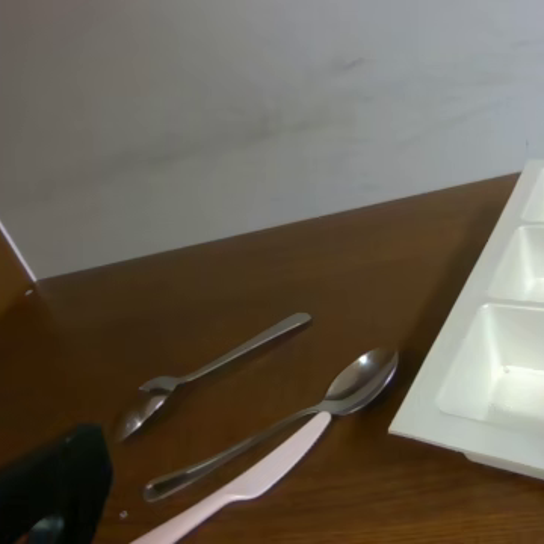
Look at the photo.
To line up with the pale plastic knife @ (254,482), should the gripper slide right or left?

left

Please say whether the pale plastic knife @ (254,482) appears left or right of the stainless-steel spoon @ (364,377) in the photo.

left

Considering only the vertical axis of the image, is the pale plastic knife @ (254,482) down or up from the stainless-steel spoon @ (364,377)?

down

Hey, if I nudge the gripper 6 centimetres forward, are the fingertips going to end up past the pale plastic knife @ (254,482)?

no

